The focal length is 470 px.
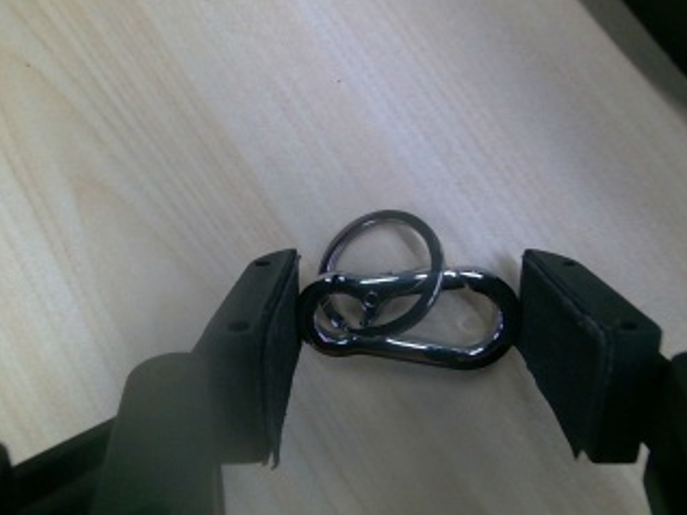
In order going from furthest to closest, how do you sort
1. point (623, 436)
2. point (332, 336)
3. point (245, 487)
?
point (245, 487) > point (332, 336) > point (623, 436)

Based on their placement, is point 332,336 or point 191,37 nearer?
point 332,336

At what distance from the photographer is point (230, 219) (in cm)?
11.8

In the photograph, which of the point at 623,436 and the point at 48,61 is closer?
the point at 623,436

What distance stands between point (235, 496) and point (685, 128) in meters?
0.141

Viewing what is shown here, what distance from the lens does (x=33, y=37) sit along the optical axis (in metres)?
0.125

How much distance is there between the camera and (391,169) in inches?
4.53

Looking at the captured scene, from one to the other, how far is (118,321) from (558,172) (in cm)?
11.4

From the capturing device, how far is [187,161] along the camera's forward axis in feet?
0.392

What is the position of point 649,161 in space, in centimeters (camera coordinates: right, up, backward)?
(7.4, 2.3, -11.0)

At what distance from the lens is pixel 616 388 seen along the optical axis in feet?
0.217

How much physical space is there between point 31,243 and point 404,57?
0.104 metres

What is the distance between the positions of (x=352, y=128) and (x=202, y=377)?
0.239 feet

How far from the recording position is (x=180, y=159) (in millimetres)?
120

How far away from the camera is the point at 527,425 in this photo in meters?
0.109

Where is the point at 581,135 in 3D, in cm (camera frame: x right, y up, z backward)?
(5.8, 3.0, -11.1)

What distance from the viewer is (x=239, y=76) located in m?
0.120

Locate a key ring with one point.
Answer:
(382, 228)

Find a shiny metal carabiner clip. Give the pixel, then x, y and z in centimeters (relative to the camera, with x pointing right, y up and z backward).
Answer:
(402, 327), at (1.1, -1.4, -9.1)
